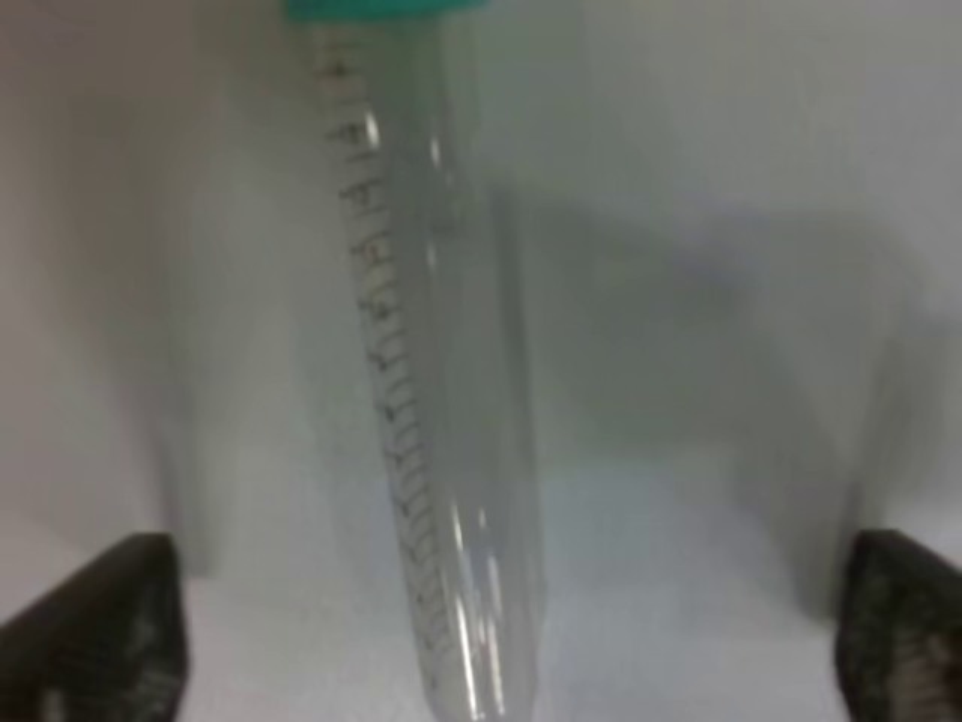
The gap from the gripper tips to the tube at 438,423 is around 2.5 cm.
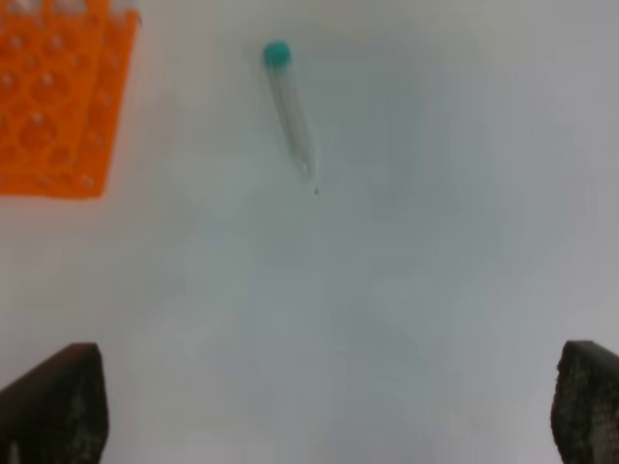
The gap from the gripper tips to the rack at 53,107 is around 36.2 cm.
